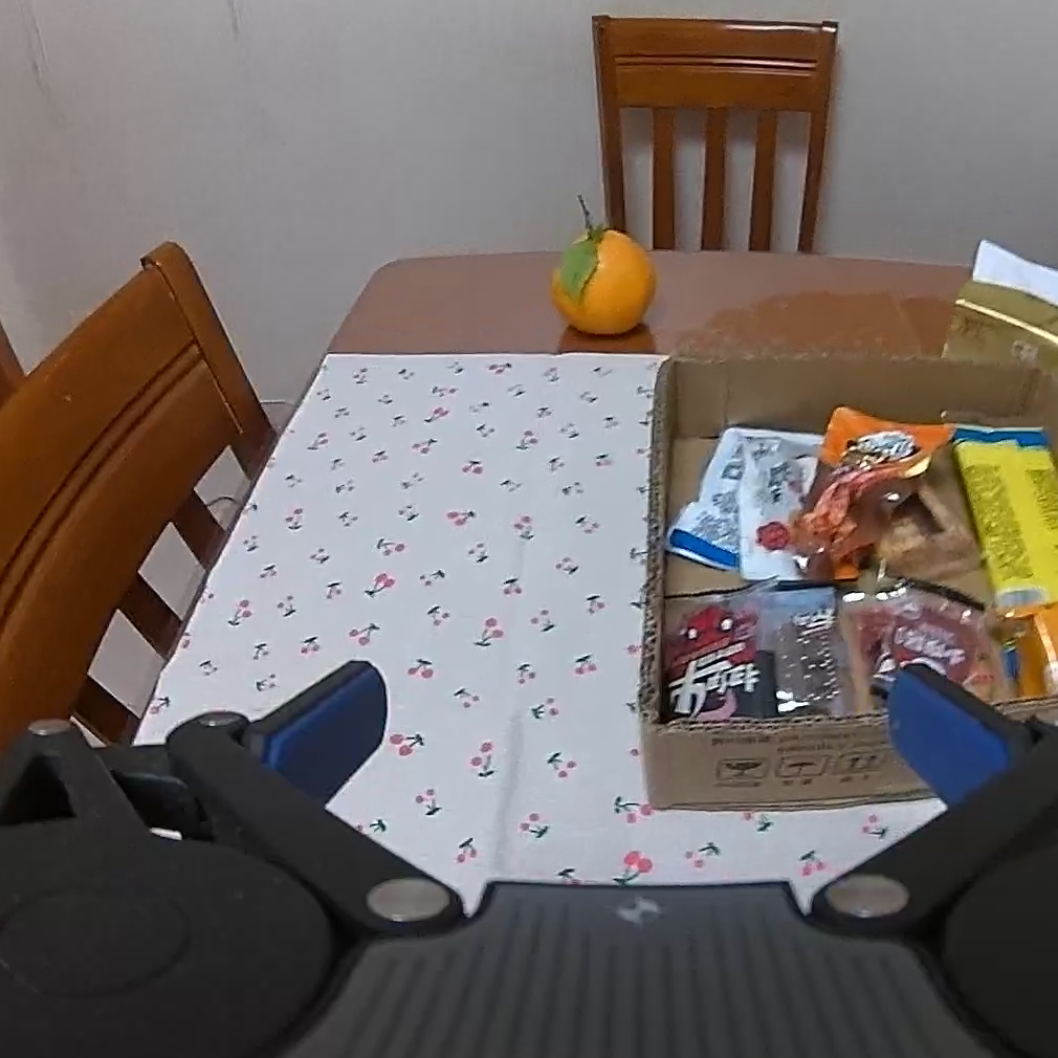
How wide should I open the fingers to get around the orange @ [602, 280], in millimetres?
74mm.
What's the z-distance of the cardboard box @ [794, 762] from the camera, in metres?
0.288m.
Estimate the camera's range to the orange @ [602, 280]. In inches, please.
22.1in.
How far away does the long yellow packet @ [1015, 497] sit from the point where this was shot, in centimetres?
40.8cm.
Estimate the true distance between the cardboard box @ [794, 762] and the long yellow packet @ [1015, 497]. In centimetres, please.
22.1cm.
